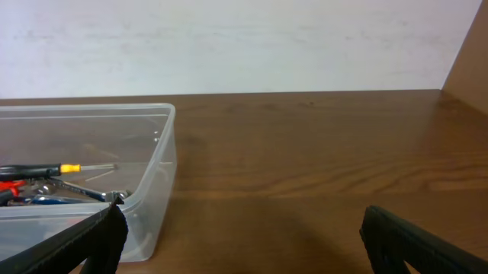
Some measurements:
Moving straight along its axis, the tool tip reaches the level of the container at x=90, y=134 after 0.246 metres.
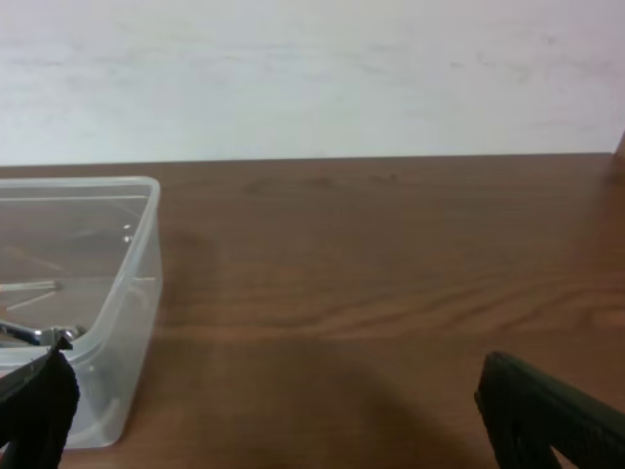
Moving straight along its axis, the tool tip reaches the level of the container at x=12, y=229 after 0.247 metres.
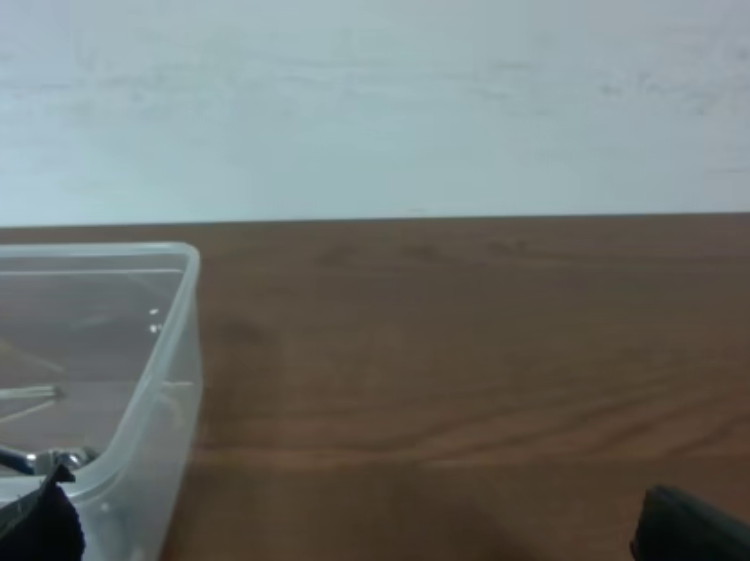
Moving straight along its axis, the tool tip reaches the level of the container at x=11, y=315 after 0.248 metres.
